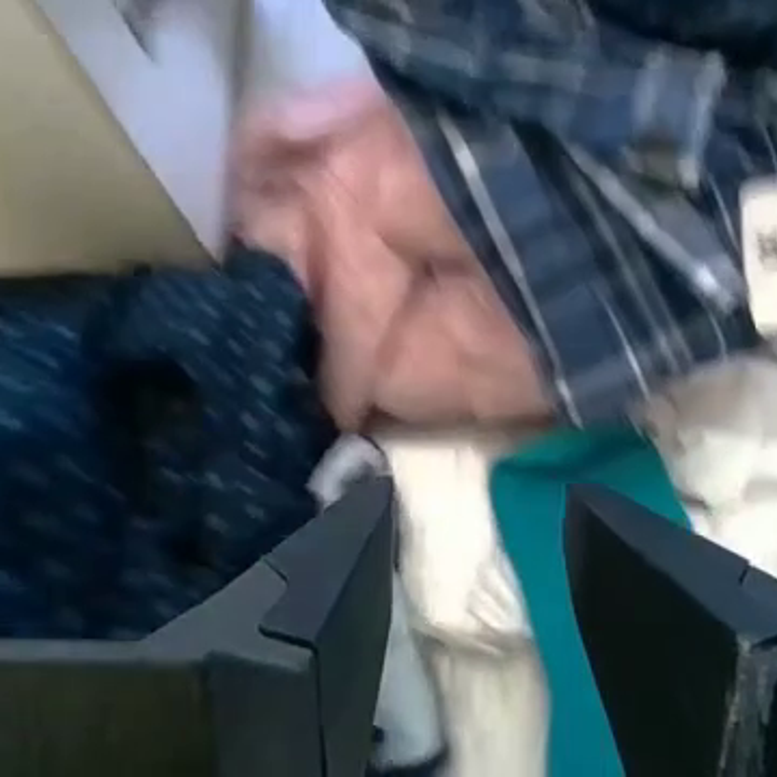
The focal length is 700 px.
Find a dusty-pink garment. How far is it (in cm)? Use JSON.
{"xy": [337, 201], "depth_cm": 31.8}
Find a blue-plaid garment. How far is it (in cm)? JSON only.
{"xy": [596, 132], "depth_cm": 24.2}
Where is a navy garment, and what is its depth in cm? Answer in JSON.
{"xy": [130, 430], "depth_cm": 24.3}
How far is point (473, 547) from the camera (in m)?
0.303
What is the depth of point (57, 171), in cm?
30.4
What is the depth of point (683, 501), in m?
0.290
